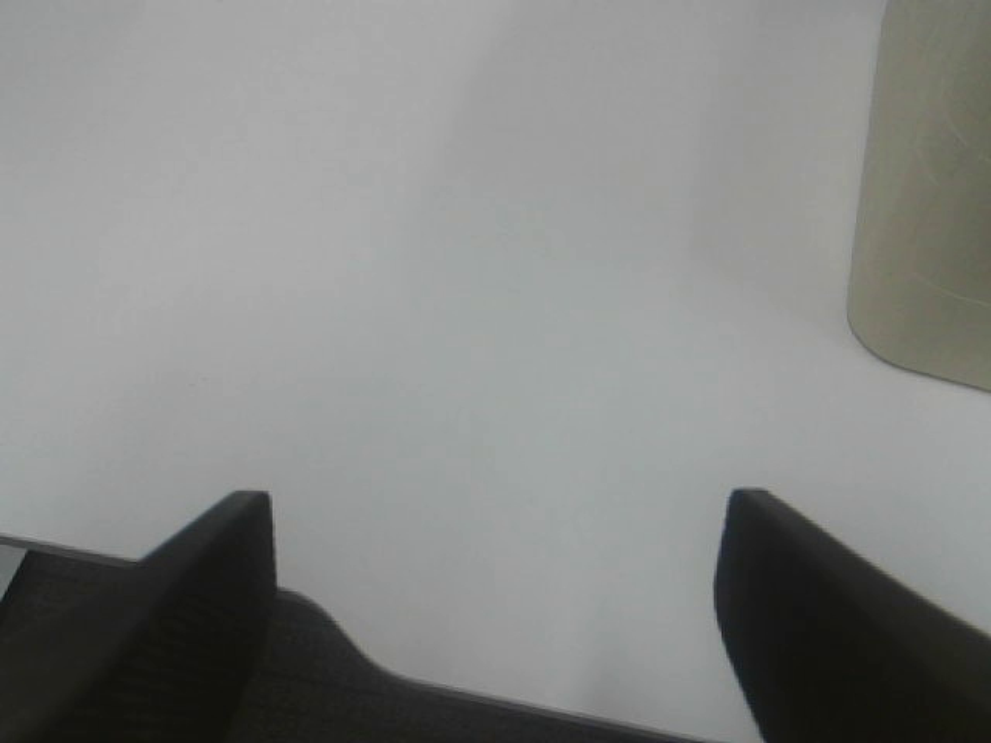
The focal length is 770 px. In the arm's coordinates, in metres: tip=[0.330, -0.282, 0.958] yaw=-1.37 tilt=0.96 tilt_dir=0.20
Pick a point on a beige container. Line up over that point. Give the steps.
Beige container: at (929, 186)
Where the gripper would land: below the picture
Offset right in the picture ~ 0.180 m
Offset up in the picture ~ 0.187 m
Picture right, in the arm's axes = (cos(yaw), sin(yaw)) = (cos(-1.37), sin(-1.37)) = (0.199, -0.980)
Picture up, in the arm's axes = (-sin(yaw), cos(yaw)) = (0.980, 0.199)
Move = offset right * picture right + offset up * picture up = 0.180 * (0.199, -0.980) + 0.187 * (0.980, 0.199) = (0.219, -0.139) m
New position = tip + move = (0.330, -0.282) + (0.219, -0.139) = (0.549, -0.421) m
Length of the move = sqrt(0.219**2 + (-0.139)**2) = 0.259 m
Already lined up (within 0.02 m)? 0.259 >= 0.02, so no
